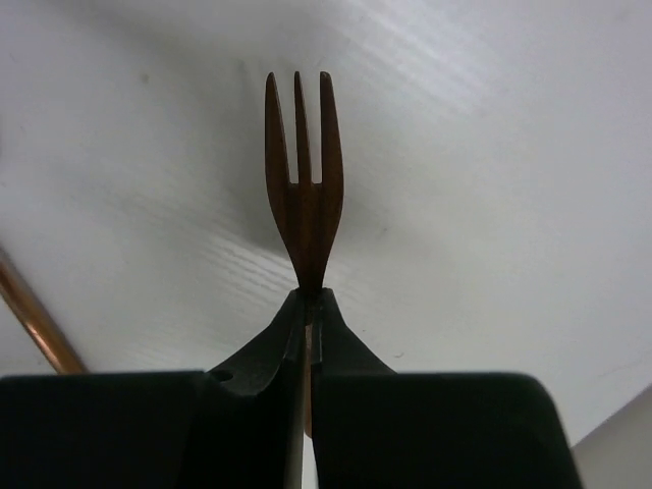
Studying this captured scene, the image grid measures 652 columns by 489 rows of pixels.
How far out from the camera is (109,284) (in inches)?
6.44

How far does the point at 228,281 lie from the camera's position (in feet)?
0.548

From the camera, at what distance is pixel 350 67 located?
0.132 m

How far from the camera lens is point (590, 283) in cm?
18.3

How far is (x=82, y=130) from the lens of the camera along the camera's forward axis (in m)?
0.134

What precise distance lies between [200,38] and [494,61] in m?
0.096

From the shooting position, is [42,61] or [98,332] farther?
[98,332]

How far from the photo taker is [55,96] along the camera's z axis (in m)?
0.129

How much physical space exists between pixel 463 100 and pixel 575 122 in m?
0.045

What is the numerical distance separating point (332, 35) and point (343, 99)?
0.065 feet

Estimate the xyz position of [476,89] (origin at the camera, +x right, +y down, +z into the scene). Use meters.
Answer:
(0.051, -0.055, 0.138)

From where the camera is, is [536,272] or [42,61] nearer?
[42,61]

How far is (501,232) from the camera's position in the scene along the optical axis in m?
0.166

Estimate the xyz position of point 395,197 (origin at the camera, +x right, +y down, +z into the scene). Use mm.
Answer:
(26, -19, 155)

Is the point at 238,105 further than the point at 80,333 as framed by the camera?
No

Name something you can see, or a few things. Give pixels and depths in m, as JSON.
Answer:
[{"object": "brown fork", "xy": [303, 195], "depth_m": 0.135}]

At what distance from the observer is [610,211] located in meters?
0.166

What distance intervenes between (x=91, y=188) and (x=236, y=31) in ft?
0.250
